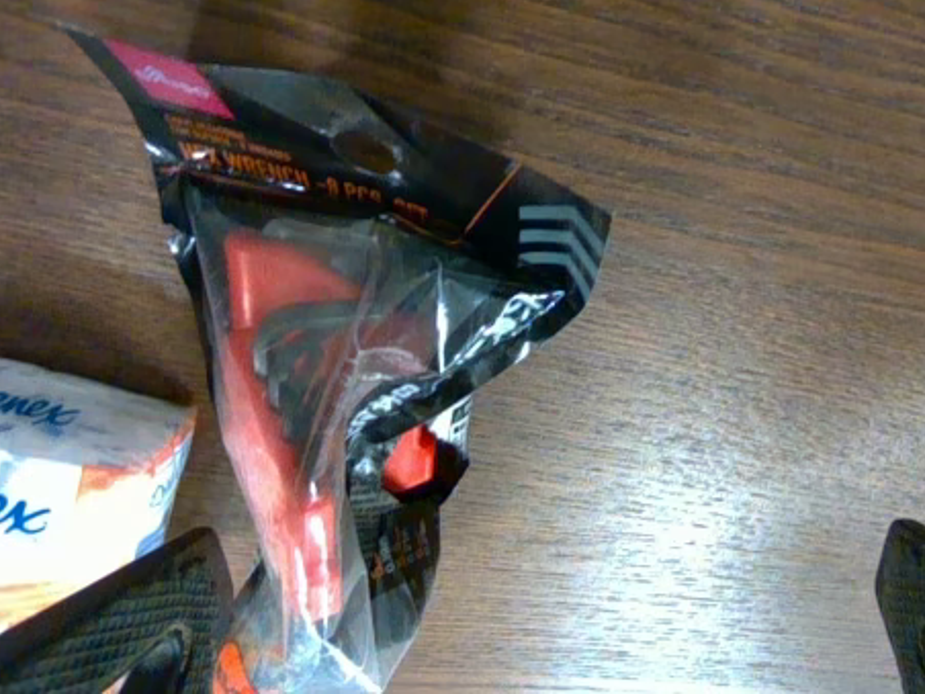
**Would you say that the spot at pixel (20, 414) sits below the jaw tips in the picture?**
no

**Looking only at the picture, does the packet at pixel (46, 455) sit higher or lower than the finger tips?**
higher

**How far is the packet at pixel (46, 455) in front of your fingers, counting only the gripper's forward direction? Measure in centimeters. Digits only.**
2.1

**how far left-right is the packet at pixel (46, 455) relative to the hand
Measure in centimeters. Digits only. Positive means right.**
-8.8

